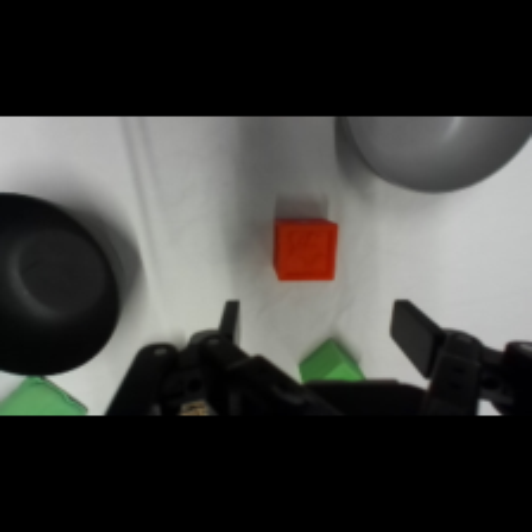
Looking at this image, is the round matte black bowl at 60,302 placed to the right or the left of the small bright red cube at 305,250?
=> left
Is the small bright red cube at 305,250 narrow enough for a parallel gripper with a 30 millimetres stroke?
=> No
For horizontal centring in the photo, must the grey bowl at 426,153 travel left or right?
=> left
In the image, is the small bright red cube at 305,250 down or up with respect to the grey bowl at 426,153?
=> down
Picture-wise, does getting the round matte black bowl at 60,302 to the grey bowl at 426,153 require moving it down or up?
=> up
